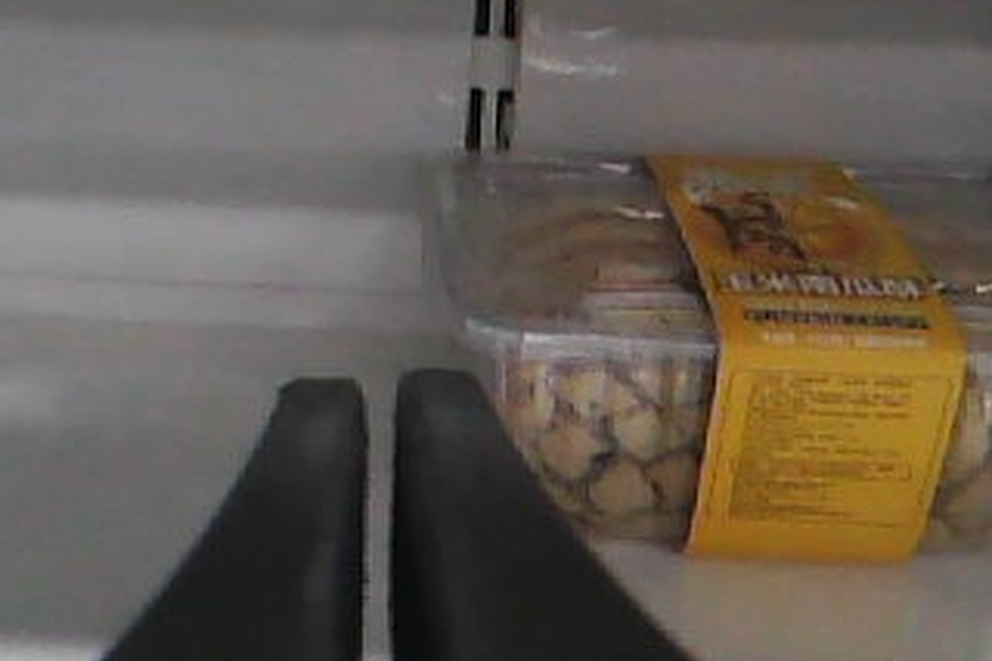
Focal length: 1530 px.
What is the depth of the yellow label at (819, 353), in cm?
45.5
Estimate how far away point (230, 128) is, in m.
0.611
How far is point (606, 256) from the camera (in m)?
0.510
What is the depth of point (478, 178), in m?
0.579
